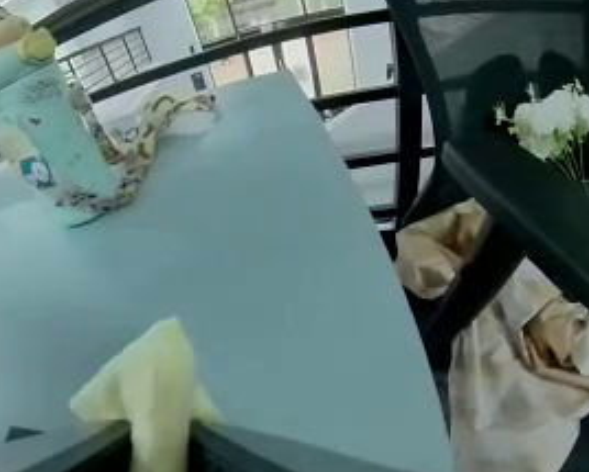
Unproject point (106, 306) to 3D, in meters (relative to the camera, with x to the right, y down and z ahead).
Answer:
(-0.116, 0.046, 0.180)

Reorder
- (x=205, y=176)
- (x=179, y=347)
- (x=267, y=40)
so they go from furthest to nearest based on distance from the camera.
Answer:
(x=267, y=40)
(x=205, y=176)
(x=179, y=347)

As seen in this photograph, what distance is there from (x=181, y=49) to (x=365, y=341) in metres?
6.98

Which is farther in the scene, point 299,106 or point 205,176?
point 299,106

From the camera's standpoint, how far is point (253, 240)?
0.22 m

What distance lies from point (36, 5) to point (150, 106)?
534.3 cm

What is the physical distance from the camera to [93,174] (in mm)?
243

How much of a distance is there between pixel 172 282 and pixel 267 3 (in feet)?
22.11

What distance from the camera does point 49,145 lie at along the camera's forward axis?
0.20 meters

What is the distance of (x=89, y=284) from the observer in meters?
0.20

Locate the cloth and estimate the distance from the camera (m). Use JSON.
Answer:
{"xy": [146, 378], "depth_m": 0.089}

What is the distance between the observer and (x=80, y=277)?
7.99 inches

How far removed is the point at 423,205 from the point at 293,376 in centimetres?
54.0

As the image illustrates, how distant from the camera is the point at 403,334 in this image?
0.16m

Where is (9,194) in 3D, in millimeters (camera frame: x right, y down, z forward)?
(-422, -73, 368)

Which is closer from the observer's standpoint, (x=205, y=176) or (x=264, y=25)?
(x=205, y=176)

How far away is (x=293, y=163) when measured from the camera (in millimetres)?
296

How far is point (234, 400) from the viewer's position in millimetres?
134
